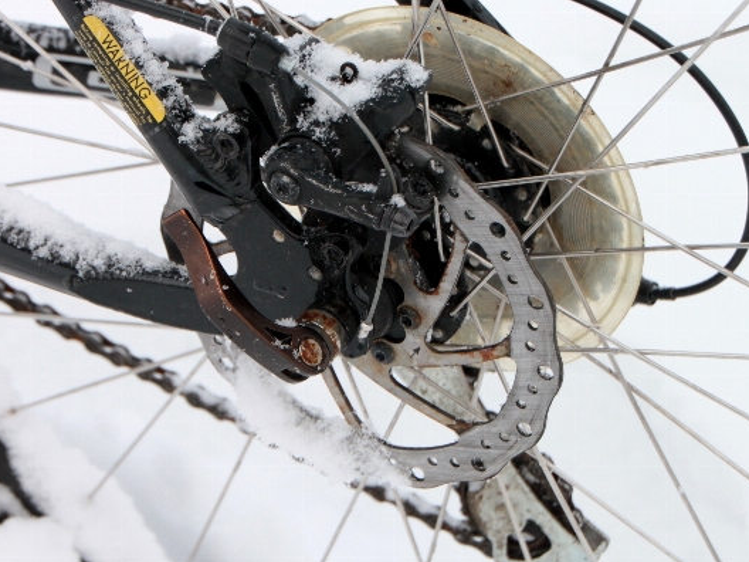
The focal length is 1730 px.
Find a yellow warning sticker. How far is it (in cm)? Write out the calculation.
Pixel: (119, 73)
Edge pixels: (82, 20), (156, 122)
Size in the image = √((156 - 82)² + (122 - 20)²) = 126 px
Physical size ≈ 5.8 cm
Depth = focal length · physical size / size in the image = 1730 · 5.8 / 126 = 79.6 cm
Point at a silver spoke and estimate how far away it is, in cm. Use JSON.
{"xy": [724, 27], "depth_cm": 78.8}
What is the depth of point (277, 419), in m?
0.859
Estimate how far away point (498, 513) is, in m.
0.947
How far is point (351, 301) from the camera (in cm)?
80.2
